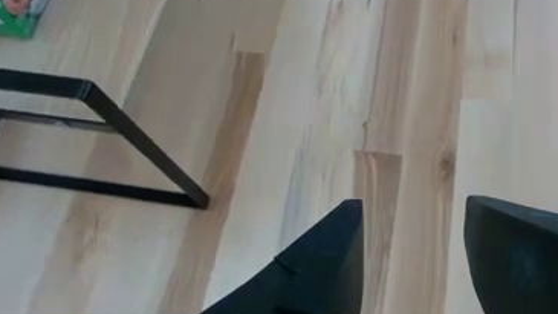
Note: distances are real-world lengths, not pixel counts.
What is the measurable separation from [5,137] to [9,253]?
0.347 feet

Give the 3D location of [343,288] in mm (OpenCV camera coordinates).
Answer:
(10, 19, 73)

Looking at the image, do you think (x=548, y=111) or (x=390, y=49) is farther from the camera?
(x=390, y=49)

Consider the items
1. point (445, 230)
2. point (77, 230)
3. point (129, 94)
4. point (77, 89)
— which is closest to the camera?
point (77, 89)

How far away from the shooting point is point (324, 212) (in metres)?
0.39

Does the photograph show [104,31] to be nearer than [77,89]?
No

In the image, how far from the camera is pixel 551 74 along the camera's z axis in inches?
15.63

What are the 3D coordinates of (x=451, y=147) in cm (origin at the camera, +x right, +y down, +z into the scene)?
(14.2, -0.7, 38.9)

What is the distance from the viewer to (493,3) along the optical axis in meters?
0.44

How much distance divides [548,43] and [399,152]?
0.573 feet

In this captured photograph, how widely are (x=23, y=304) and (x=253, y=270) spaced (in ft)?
0.56

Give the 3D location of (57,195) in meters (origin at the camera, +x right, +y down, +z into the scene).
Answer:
(-0.175, 0.030, 0.437)

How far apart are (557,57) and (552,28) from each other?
0.03 metres

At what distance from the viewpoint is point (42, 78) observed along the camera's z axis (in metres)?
0.25

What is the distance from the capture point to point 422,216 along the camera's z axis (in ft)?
1.22

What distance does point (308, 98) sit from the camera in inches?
16.98

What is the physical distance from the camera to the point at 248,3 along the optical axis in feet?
1.59

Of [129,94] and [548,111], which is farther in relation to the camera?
[548,111]

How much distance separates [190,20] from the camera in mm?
488

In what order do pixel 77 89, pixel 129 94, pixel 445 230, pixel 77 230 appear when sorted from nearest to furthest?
1. pixel 77 89
2. pixel 129 94
3. pixel 445 230
4. pixel 77 230

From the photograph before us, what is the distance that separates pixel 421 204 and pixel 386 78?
0.12 meters

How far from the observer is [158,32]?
0.984 ft

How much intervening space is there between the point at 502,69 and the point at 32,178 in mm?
407
